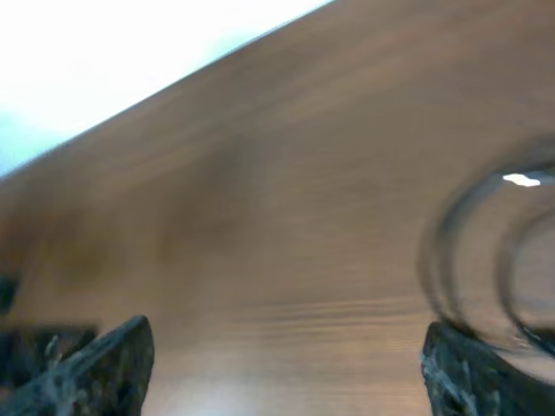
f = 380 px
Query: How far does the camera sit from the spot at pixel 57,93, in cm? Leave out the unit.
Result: 63.6
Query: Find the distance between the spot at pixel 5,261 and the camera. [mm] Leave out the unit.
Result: 857
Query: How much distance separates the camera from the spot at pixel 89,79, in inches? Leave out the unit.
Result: 24.2
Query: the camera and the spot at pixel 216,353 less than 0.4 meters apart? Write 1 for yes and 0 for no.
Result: 0
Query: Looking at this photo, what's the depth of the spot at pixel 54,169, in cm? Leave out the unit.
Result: 79.7
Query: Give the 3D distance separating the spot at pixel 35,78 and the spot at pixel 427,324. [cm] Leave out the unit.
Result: 66.2
